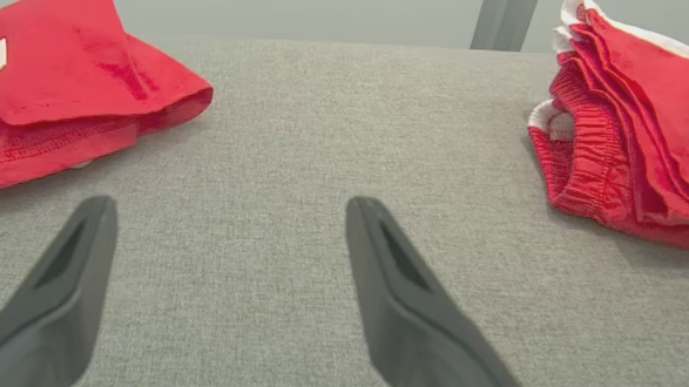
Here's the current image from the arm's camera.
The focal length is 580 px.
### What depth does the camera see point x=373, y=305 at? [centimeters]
Approx. 9.1 centimeters.

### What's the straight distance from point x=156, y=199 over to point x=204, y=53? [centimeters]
Approx. 20.2 centimeters.

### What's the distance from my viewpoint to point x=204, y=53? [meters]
Approx. 0.447 meters.

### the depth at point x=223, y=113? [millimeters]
Approx. 362 millimeters.

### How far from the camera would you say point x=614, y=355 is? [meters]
Approx. 0.259 meters.

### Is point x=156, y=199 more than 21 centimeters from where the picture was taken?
Yes.

